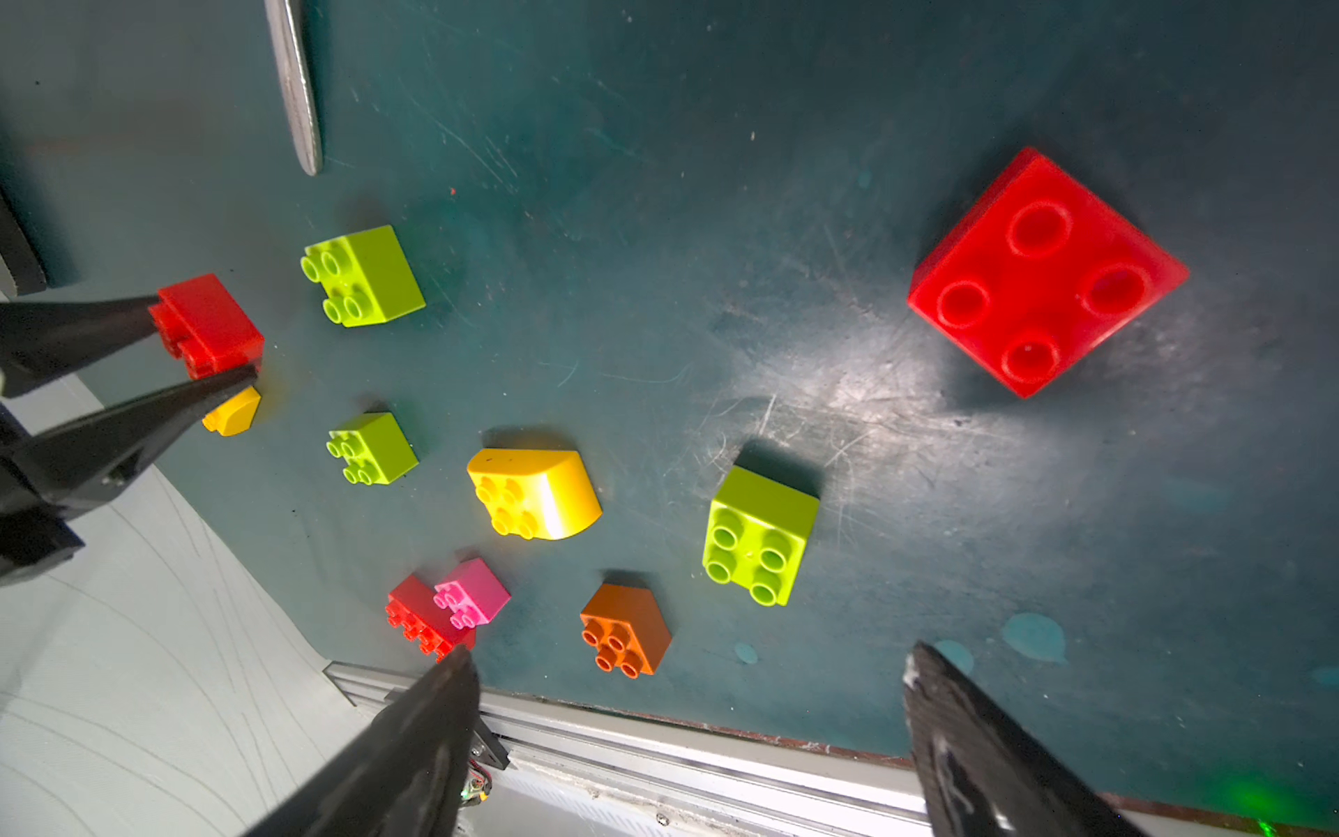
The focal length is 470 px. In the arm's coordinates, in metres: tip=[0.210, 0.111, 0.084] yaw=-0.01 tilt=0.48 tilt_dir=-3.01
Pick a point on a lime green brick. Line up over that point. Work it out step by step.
Lime green brick: at (764, 515)
Where the gripper would land: (789, 467)
Gap right in the picture: about -0.003 m
Gap up in the picture: about -0.008 m
Picture right, in the arm's axes = (cos(yaw), sin(yaw)) = (cos(-0.01), sin(-0.01)) = (1.000, -0.010)
Picture up, in the arm's axes = (-sin(yaw), cos(yaw)) = (0.010, 1.000)
Move = gap right * picture right + gap up * picture up = -0.003 * (1.000, -0.010) + (-0.008) * (0.010, 1.000) = (-0.003, -0.008) m
Goal = tip + move = (0.210, 0.111) + (-0.003, -0.008) = (0.207, 0.103) m
Length of the move = sqrt((-0.003)^2 + (-0.008)^2) = 0.009 m
Already lined up (within 0.02 m)? 0.009 < 0.02, so yes
